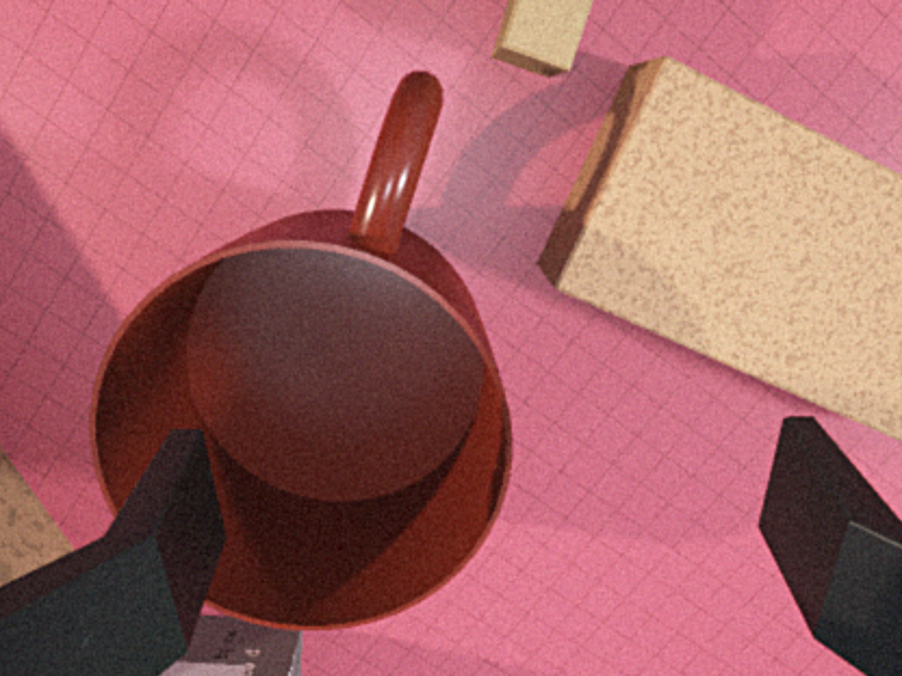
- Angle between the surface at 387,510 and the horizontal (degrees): 89
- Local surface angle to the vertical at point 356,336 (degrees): 90
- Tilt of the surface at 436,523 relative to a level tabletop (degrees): 89
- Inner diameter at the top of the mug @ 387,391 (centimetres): 8
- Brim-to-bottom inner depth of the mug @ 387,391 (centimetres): 6
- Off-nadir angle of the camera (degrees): 14
